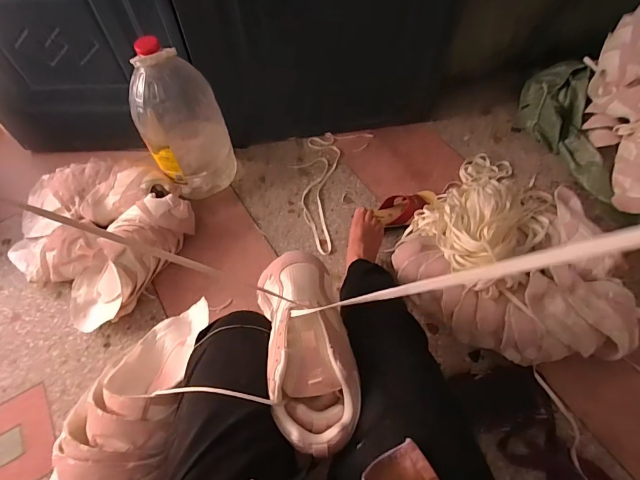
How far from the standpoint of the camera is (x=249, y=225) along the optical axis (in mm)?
1013

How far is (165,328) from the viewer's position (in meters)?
0.669

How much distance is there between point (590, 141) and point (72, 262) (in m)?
1.354

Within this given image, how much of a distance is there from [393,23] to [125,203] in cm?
82.7

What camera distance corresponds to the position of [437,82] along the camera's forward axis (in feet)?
3.523

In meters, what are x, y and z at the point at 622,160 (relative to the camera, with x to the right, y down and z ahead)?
(0.751, -0.199, 0.999)

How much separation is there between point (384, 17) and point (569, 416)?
999mm

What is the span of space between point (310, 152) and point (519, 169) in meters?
0.596

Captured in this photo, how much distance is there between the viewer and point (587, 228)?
2.728 feet

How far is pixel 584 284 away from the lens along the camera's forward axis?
79.0cm

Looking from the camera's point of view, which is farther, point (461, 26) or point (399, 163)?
point (399, 163)

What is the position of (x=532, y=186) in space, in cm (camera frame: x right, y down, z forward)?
(58.4, -14.7, 109.1)

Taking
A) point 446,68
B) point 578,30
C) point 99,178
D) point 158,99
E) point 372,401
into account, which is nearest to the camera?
point 372,401

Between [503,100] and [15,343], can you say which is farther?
[503,100]

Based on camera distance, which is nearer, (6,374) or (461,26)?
(6,374)

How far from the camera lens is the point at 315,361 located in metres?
0.443

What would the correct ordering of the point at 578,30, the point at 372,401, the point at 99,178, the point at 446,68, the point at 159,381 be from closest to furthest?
the point at 372,401, the point at 159,381, the point at 99,178, the point at 446,68, the point at 578,30

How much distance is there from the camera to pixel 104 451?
1.625ft

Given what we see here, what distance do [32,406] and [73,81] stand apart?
79.5cm

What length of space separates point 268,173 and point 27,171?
30.48 inches

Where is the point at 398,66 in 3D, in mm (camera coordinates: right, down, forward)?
(212, -479, 1058)

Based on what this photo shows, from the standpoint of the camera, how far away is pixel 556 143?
3.676 feet

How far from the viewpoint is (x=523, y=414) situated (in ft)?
2.566
